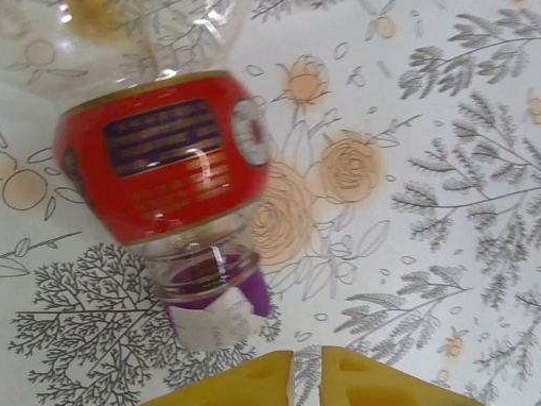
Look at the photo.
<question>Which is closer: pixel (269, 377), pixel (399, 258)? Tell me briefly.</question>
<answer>Pixel (269, 377) is closer.</answer>
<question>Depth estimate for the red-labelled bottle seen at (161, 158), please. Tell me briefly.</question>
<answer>About 9.3 cm from the camera.</answer>
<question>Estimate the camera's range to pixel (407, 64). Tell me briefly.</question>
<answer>The camera is 18.2 cm from pixel (407, 64).</answer>
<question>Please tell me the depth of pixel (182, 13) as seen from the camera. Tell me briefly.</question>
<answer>Roughly 14.9 cm from the viewpoint.</answer>
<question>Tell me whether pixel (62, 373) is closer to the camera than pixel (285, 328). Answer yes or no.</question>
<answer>Yes</answer>
